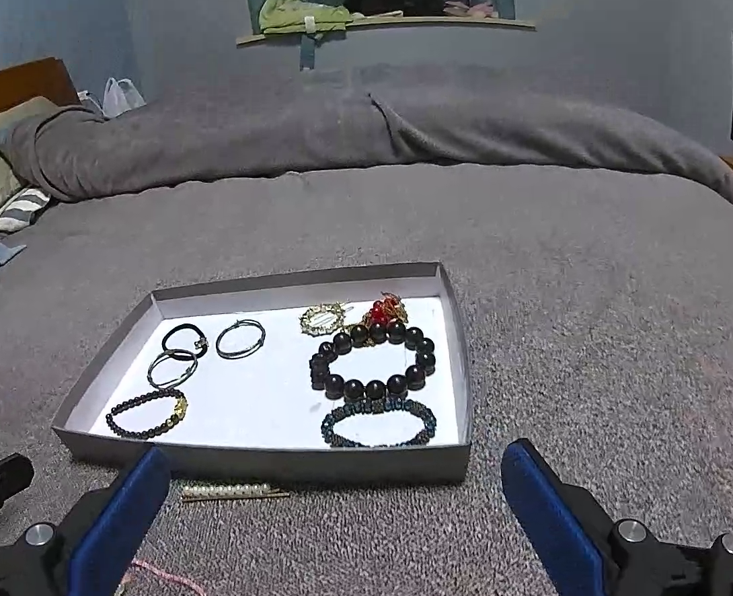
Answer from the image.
the spot at pixel [42, 529] vs the spot at pixel [376, 302] nearer camera - the spot at pixel [42, 529]
shallower of the spot at pixel [514, 490] and the spot at pixel [638, 62] - the spot at pixel [514, 490]
the spot at pixel [337, 287] distance to camera - 373 mm
farthest of the spot at pixel [516, 53] and the spot at pixel [605, 134] - the spot at pixel [516, 53]
